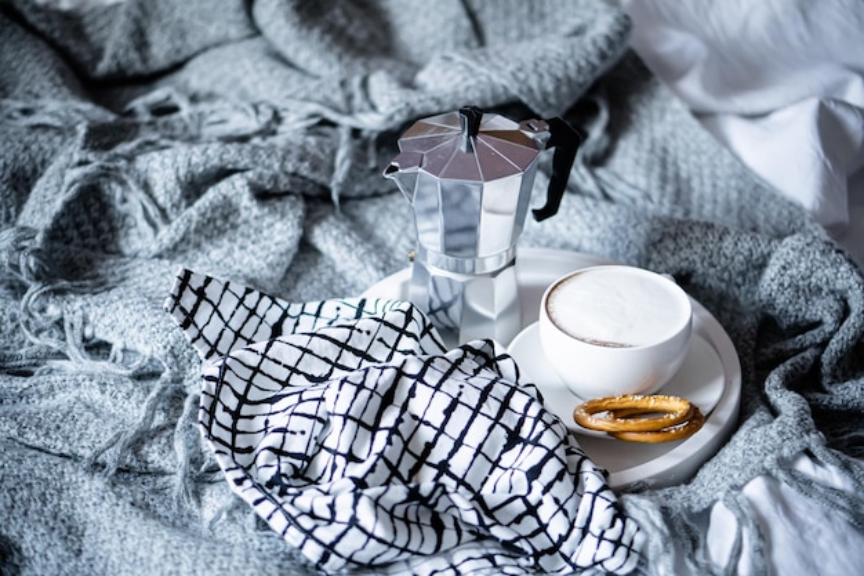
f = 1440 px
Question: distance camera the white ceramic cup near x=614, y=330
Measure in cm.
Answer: 103.9 centimeters

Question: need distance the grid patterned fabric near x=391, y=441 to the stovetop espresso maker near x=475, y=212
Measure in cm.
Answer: 19.5 centimeters

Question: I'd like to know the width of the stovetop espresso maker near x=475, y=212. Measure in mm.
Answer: 174 millimeters

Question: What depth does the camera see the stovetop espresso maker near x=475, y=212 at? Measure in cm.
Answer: 108.6 centimeters

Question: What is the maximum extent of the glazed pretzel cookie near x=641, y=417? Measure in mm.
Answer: 94 millimeters

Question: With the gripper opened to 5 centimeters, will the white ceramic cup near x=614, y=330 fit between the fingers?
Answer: No

